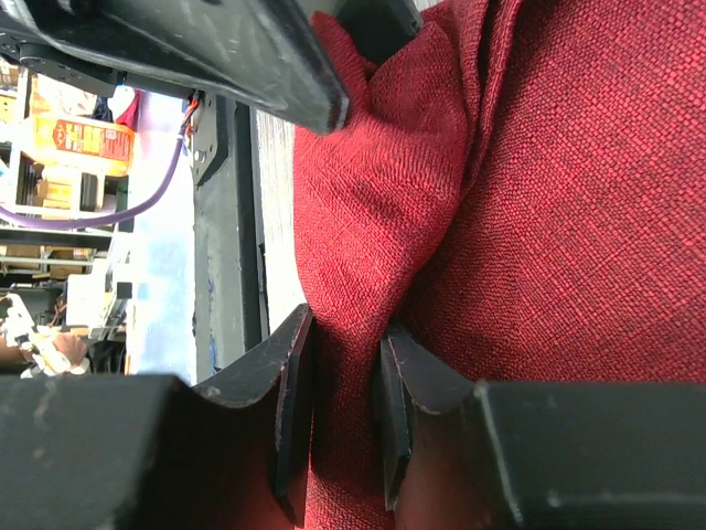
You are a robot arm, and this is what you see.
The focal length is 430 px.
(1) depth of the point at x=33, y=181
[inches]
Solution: Around 111.8 inches
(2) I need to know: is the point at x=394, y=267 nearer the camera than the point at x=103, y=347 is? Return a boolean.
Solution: True
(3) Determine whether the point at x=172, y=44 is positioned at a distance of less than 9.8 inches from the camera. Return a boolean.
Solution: True
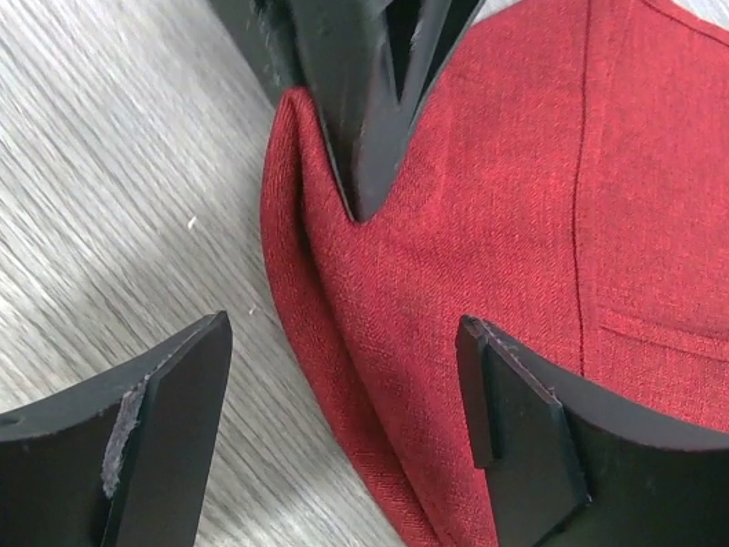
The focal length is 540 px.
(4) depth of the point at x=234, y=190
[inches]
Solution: Around 7.1 inches
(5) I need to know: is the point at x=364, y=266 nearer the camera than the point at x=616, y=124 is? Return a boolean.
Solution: True
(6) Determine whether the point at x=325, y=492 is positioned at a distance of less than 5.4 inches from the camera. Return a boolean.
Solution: False
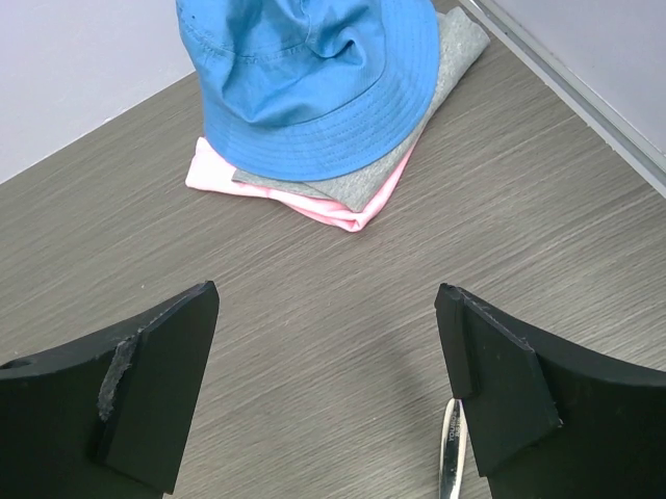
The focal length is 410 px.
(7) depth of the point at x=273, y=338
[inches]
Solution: Around 13.2 inches
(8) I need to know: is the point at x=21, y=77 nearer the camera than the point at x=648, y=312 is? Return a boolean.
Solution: False
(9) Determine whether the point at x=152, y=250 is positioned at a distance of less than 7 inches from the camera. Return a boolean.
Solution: False
